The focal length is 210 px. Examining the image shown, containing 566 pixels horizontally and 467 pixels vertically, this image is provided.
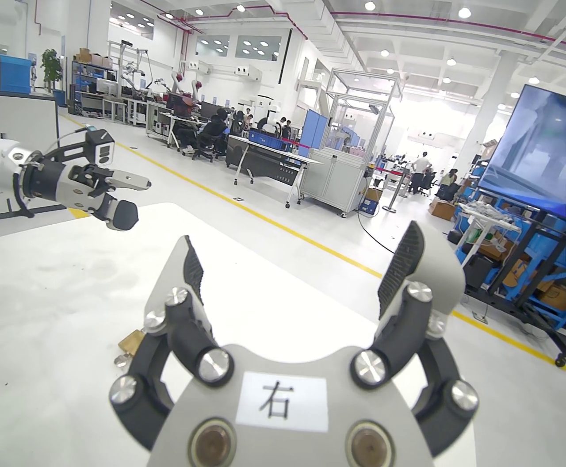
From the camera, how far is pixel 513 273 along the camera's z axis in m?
2.007

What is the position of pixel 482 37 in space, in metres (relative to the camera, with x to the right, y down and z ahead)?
(3.902, -3.696, 3.724)

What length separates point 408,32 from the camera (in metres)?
4.288

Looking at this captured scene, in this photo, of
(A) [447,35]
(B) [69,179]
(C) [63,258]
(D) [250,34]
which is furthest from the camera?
(D) [250,34]

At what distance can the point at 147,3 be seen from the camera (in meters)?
4.839

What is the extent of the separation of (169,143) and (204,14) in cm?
432.9

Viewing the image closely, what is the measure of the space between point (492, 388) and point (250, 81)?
7.781 meters

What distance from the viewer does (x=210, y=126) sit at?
4344mm

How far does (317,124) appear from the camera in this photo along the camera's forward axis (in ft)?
25.048

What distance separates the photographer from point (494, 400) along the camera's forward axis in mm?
1078

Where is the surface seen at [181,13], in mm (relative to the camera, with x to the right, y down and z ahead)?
(-3083, -6042, 5563)

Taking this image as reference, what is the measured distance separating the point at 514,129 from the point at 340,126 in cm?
218.3

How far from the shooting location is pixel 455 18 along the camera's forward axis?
3.585 metres

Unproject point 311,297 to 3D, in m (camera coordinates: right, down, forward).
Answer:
(0.061, 0.185, 0.513)

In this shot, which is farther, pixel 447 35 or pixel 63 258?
pixel 447 35

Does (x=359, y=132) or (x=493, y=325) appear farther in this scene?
(x=359, y=132)

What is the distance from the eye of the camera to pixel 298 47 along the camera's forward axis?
5707 millimetres

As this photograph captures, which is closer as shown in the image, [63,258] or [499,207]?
[63,258]

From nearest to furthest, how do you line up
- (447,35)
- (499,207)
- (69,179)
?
(69,179) → (499,207) → (447,35)

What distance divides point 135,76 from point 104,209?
7.019m

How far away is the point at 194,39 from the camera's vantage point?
20.021 feet

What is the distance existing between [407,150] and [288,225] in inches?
231.45

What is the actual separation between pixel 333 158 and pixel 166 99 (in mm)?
3939
